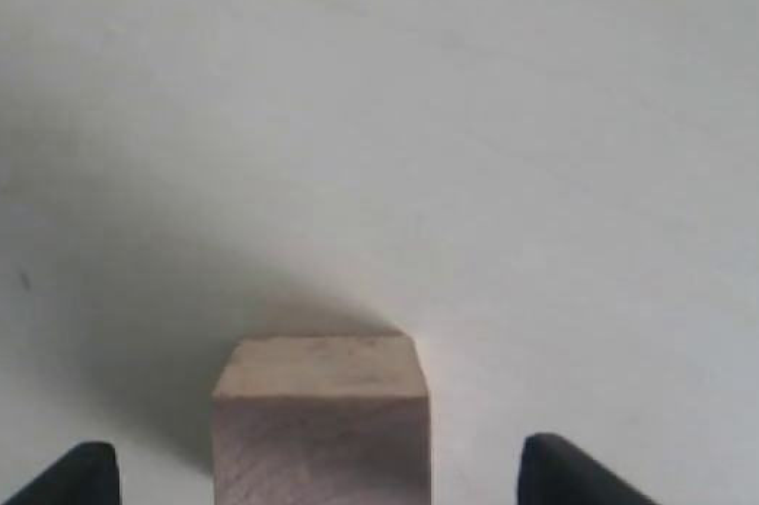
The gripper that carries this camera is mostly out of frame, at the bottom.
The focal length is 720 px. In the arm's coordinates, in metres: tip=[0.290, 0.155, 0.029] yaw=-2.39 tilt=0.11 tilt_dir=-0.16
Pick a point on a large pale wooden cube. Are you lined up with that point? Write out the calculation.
Large pale wooden cube: at (321, 418)
Going straight down, the gripper lands at: (320, 478)
Error right in the image ≈ -0.001 m
Error up in the image ≈ 0.011 m
Image right, in the arm's axes = (cos(yaw), sin(yaw)) = (cos(-2.39), sin(-2.39)) = (-0.731, -0.683)
Image up, in the arm's axes = (-sin(yaw), cos(yaw)) = (0.683, -0.731)
Move = error right · image right + error up · image up = -0.001 · (-0.731, -0.683) + 0.011 · (0.683, -0.731) = (0.008, -0.007) m
Target = tip + move = (0.290, 0.155) + (0.008, -0.007) = (0.298, 0.148) m
Distance to move = √(0.008² + (-0.007)²) = 0.011 m
Lined up (within 0.02 m)? 0.011 < 0.02, so yes
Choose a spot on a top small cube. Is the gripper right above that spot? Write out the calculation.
Top small cube: at (292, 367)
Going straight down, the gripper lands at: (320, 478)
Error right in the image ≈ -0.007 m
Error up in the image ≈ 0.013 m
Image right, in the arm's axes = (cos(yaw), sin(yaw)) = (cos(-2.39), sin(-2.39)) = (-0.731, -0.683)
Image up, in the arm's axes = (-sin(yaw), cos(yaw)) = (0.683, -0.731)
Move = error right · image right + error up · image up = -0.007 · (-0.731, -0.683) + 0.013 · (0.683, -0.731) = (0.014, -0.005) m
Target = tip + move = (0.290, 0.155) + (0.014, -0.005) = (0.304, 0.150) m
Distance to move = √(0.014² + (-0.005)²) = 0.015 m
Lined up (within 0.02 m)? 0.015 < 0.02, so yes
